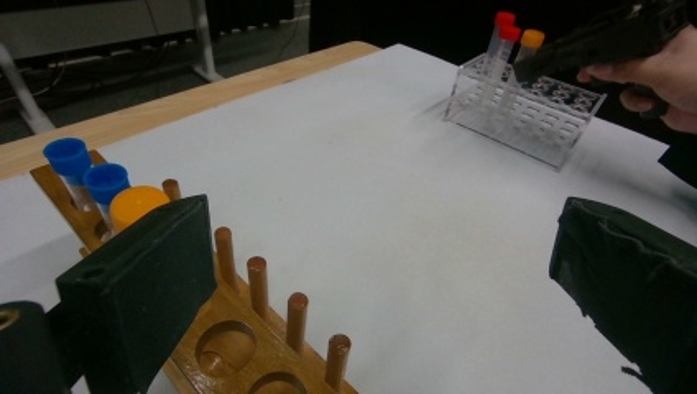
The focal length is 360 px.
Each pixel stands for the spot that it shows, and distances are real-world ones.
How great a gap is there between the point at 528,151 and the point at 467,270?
0.217 metres

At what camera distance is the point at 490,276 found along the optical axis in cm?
28.7

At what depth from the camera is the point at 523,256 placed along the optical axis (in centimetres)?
30.7

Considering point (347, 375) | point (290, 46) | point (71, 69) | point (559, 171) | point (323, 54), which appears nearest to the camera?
point (347, 375)

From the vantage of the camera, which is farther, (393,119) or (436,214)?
(393,119)

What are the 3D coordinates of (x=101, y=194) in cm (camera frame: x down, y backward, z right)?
(-0.1, -15.0, -10.5)

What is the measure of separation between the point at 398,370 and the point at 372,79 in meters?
0.438

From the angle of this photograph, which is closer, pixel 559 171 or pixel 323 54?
pixel 559 171

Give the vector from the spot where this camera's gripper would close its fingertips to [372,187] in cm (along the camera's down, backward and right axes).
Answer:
(-1.2, -24.4, 1.4)

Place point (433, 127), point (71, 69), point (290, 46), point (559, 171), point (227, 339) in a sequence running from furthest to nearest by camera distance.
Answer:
point (290, 46), point (71, 69), point (433, 127), point (559, 171), point (227, 339)

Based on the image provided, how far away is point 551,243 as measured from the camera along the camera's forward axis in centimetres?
32.1

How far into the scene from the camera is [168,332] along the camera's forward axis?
0.072m

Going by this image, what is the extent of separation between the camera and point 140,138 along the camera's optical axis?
0.378 meters

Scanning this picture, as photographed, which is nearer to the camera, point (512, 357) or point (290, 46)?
point (512, 357)

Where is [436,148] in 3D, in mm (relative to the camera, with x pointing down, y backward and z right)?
(-58, -422, 104)

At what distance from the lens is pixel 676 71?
1.025ft

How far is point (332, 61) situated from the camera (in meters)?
0.636

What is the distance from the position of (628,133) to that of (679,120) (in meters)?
0.175

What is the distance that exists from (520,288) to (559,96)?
0.846 ft

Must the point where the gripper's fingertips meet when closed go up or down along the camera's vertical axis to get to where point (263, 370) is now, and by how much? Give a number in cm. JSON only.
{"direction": "down", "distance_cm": 6.4}

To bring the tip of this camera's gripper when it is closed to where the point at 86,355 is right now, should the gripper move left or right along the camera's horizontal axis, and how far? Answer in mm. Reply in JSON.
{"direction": "left", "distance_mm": 53}

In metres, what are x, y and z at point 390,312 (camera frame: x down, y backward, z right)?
(0.082, -0.254, 0.030)

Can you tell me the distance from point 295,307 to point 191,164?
0.795ft

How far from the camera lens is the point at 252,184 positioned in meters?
0.342

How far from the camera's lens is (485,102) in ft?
1.436

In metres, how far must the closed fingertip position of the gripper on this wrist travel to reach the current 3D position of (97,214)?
0.157

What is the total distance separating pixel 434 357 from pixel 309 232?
0.448 feet
